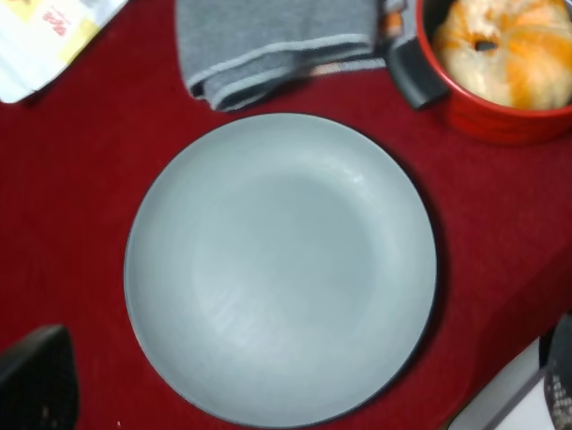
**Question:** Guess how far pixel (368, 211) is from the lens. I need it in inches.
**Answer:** 16.0 in.

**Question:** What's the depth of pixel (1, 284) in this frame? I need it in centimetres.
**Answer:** 44.8 cm.

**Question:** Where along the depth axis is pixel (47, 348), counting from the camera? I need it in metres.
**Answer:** 0.098 m.

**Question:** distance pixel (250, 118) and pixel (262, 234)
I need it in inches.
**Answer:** 3.4 in.

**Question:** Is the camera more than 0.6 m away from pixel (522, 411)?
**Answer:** No.

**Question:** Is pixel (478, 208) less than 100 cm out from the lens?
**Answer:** Yes.

